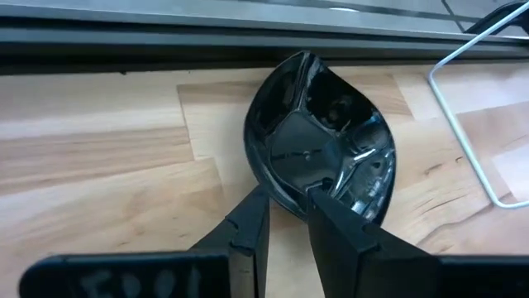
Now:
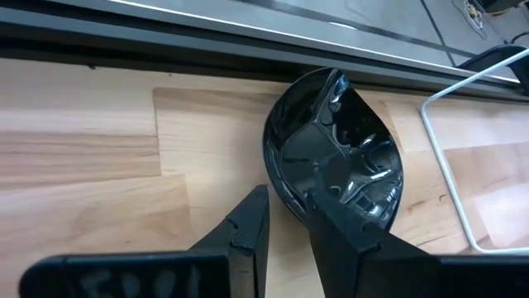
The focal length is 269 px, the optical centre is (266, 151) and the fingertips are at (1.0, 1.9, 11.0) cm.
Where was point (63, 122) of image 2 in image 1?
[108, 122]
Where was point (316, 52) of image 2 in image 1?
[315, 34]
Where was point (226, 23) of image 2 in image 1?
[223, 18]
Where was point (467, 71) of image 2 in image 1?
[471, 34]
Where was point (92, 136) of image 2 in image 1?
[134, 132]
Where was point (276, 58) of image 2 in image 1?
[277, 44]
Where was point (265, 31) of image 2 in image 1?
[260, 21]
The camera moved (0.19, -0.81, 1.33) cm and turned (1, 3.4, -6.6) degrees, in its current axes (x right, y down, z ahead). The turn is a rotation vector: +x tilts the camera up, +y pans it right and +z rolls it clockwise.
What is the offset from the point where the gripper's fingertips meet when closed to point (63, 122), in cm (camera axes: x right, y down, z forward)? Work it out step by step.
Same point in image 1: (108, 122)
Lens distortion: small
With the camera's turn undone = (108, 122) rotated by (-1, -3.4, 6.6) degrees = (91, 106)
Disparity in x = 91 − 63 = 28 px
Pixels from centre = 91 − 266 = -175 px
Depth = (focal length × move right − pixels from centre × move ahead) / disparity = (269 × 0.19 − (-175) × 1.33) / 28 = (51.11 − (-232.75)) / 28 = 283.86 / 28 = 10.1 cm
Right of the camera ≈ -7.8 cm
Down from the camera ≈ -1.1 cm
From the fingertips = (right, down, depth) − fingertips = (-7.8, -1.1, 10.1) − (1.0, 1.9, 11.0) = (-8.8, -3.0, -0.9) cm
Would closing now pinch that exact spot? no
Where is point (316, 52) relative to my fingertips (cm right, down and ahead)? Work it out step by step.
Same point in image 1: (315, 34)
Lens distortion: small
With the camera's turn undone = (315, 34) rotated by (-1, -3.4, 6.6) degrees = (311, 46)
Disparity in y = 46 − 52 = -6 px, too small to triangulate
Depth ≈ 16.1 cm
Right of the camera = (x − centre x) × depth / focal length = (316 − 266) × 16.1 / 269 = 3.0 cm
Down from the camera = (y − centre y) × depth / focal length = (52 − 151) × 16.1 / 269 = -5.9 cm
From the fingertips = (right, down, depth) − fingertips = (3.0, -5.9, 16.1) − (1.0, 1.9, 11.0) = (2.0, -7.8, 5.1) cm
Would closing now pinch that exact spot? no
